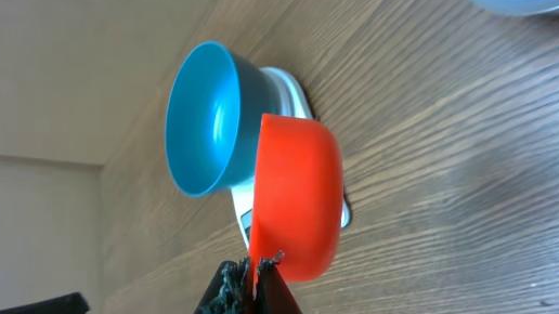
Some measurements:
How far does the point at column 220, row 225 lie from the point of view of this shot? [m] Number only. 0.509
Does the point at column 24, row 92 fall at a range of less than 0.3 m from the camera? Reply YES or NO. NO
